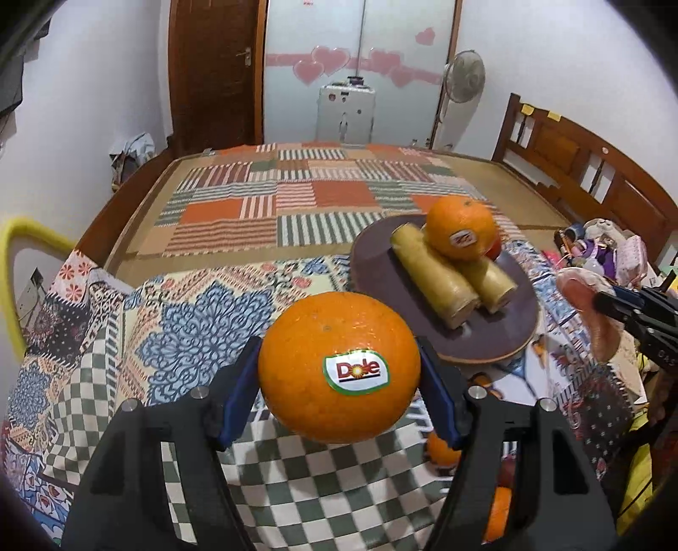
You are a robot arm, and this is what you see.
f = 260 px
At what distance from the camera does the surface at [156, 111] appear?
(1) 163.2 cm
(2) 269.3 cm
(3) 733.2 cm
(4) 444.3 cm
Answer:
(1) 163.2 cm
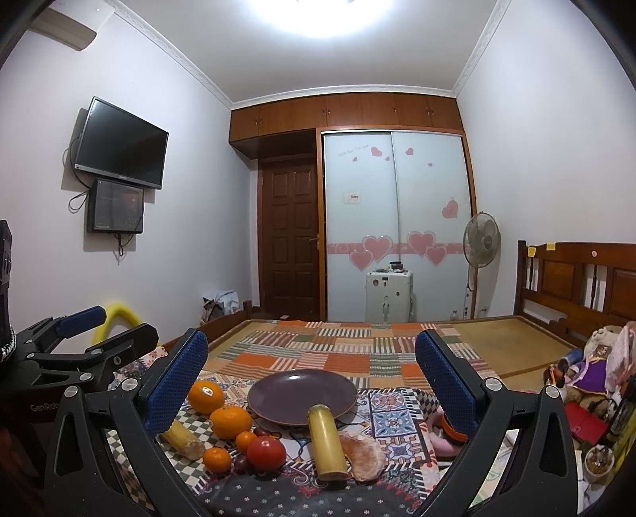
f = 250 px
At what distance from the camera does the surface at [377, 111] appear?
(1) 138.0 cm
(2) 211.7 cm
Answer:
(2) 211.7 cm
